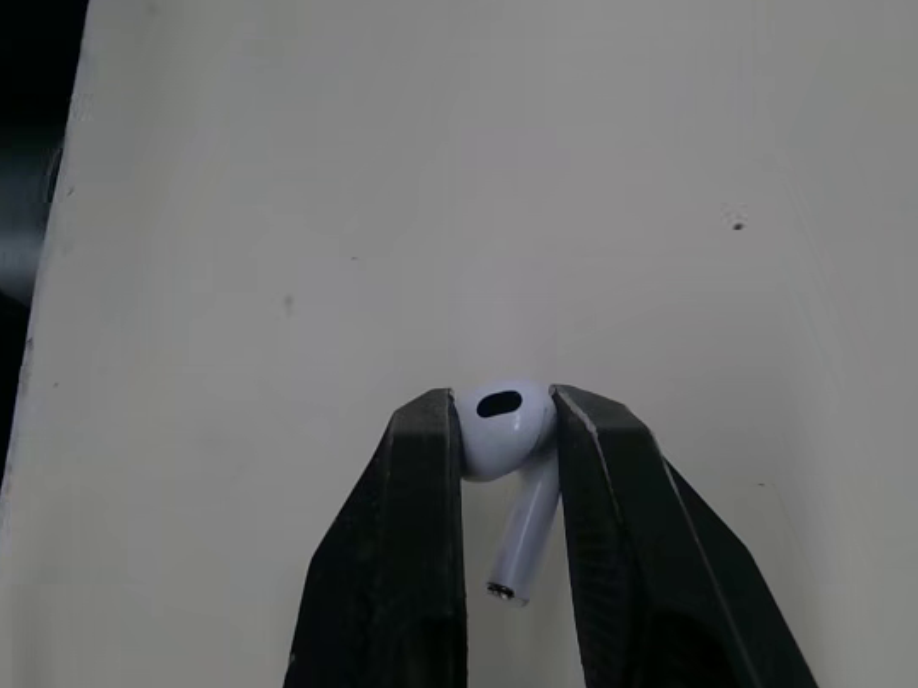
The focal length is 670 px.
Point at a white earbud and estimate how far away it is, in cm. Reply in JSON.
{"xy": [501, 448], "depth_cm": 9.0}
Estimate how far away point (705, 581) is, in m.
0.062
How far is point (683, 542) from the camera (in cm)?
6.5
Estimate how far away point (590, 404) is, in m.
0.089
